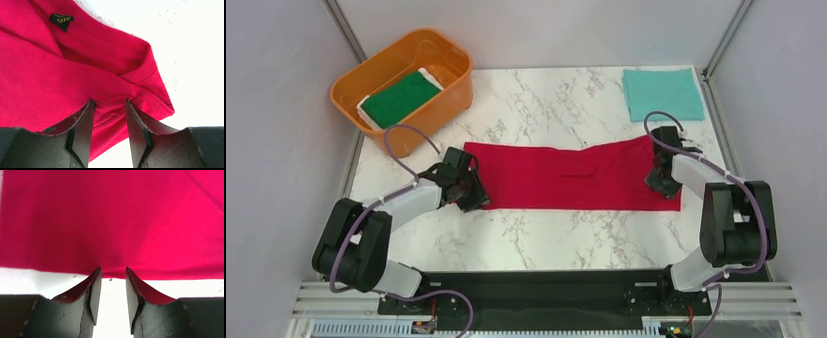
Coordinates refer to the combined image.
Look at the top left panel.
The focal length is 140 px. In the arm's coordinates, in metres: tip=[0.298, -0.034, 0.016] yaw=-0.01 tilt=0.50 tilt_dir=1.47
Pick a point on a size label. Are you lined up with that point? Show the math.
Size label: at (61, 17)
Going straight down, the gripper lands at: (109, 103)
Offset right in the image ~ -0.042 m
Offset up in the image ~ 0.085 m
Image right, in the arm's axes = (cos(yaw), sin(yaw)) = (cos(-0.01), sin(-0.01)) = (1.000, -0.010)
Image up, in the arm's axes = (-sin(yaw), cos(yaw)) = (0.010, 1.000)
Move = offset right * image right + offset up * image up = -0.042 * (1.000, -0.010) + 0.085 * (0.010, 1.000) = (-0.041, 0.085) m
Goal = tip + move = (0.298, -0.034) + (-0.041, 0.085) = (0.257, 0.051) m
Distance to move = sqrt((-0.041)**2 + 0.085**2) = 0.094 m
Lined up (within 0.02 m)? 0.094 >= 0.02, so no
